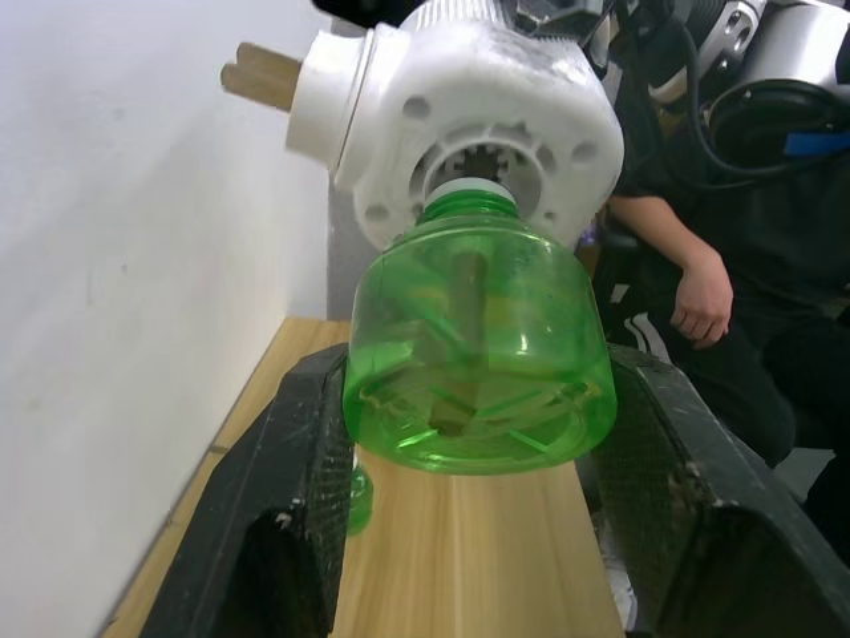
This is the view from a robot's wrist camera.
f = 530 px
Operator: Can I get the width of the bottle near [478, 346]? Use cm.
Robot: 3.9 cm
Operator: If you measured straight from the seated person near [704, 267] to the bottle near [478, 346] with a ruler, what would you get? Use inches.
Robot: 36.9 in
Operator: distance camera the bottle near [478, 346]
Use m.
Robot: 0.072 m
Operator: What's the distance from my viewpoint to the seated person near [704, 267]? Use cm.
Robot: 87.6 cm
